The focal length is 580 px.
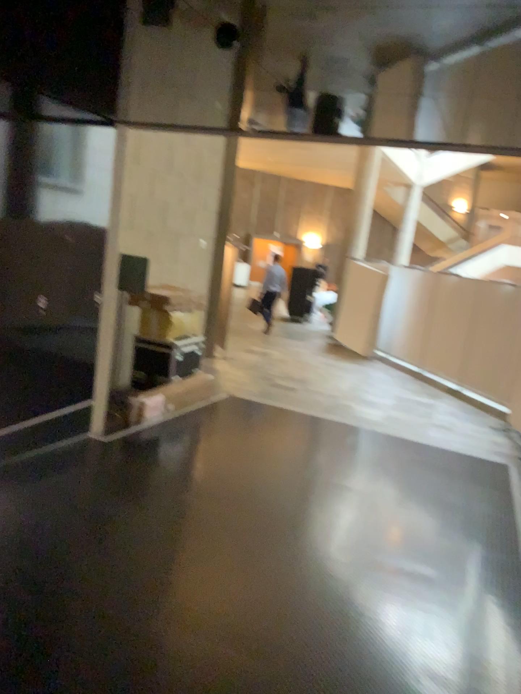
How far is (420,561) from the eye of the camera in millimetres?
3850

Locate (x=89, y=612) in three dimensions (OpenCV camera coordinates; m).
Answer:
(-0.84, 1.31, 2.83)

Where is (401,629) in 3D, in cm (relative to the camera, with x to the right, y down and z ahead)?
(74, 151, 309)

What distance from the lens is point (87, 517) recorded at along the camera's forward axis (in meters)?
3.83

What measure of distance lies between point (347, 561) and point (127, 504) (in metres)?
1.56

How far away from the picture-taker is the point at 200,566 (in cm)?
342

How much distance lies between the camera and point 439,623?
318 centimetres

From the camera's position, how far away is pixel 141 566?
3.31 metres

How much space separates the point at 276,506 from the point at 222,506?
426 mm

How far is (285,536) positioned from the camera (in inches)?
156

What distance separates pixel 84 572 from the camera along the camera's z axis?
10.4 feet

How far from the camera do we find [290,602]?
10.5 feet

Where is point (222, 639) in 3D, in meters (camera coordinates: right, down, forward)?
(-0.19, 1.42, 2.79)

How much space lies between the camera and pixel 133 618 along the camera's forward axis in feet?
9.32
